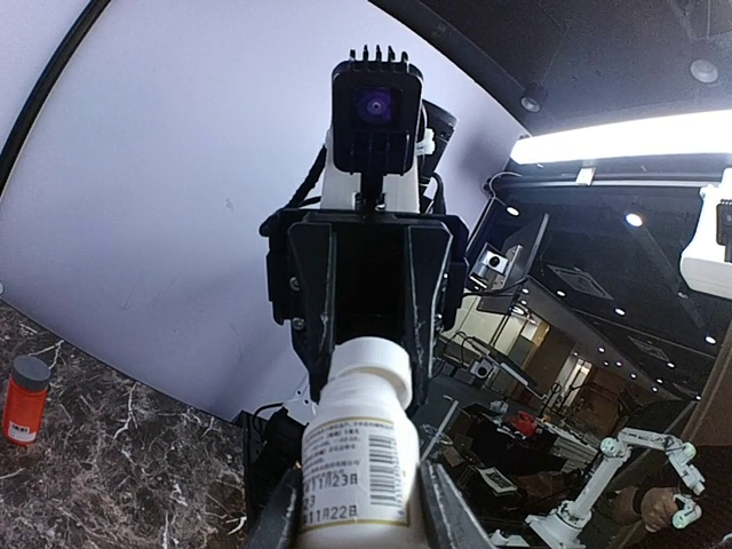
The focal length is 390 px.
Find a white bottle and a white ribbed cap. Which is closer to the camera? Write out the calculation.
White bottle: at (359, 440), depth: about 8.8 cm
White ribbed cap: at (361, 353), depth: about 11.8 cm
Comparison: 8.8 < 11.8
Closer to the camera: white bottle
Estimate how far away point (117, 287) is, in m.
0.700
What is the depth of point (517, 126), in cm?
88.2
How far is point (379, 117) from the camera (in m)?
0.150
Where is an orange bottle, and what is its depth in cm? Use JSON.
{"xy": [24, 403], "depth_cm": 32.9}
